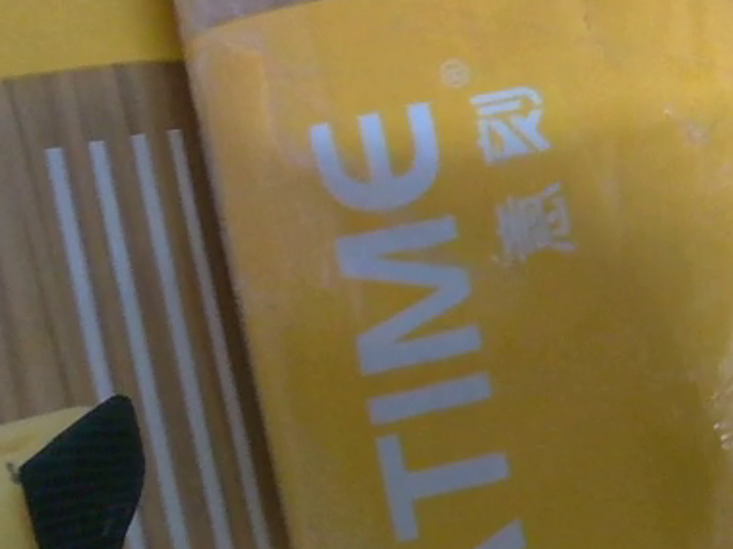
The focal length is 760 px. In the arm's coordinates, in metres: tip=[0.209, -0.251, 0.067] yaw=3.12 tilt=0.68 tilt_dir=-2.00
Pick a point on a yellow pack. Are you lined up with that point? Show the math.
Yellow pack: at (532, 281)
Where the gripper would land if it went straight down: (443, 400)
Error right in the picture ≈ 0.011 m
Error up in the picture ≈ 0.015 m
Picture right, in the arm's axes = (cos(yaw), sin(yaw)) = (cos(3.12), sin(3.12)) = (-1.000, 0.022)
Picture up, in the arm's axes = (-sin(yaw), cos(yaw)) = (-0.022, -1.000)
Move = error right × picture right + error up × picture up = 0.011 × (-1.000, 0.022) + 0.015 × (-0.022, -1.000) = (-0.011, -0.015) m
New position = tip + move = (0.209, -0.251) + (-0.011, -0.015) = (0.198, -0.266) m
Distance to move = √((-0.011)² + (-0.015)²) = 0.019 m
Lined up (within 0.02 m)? 0.019 < 0.02, so yes
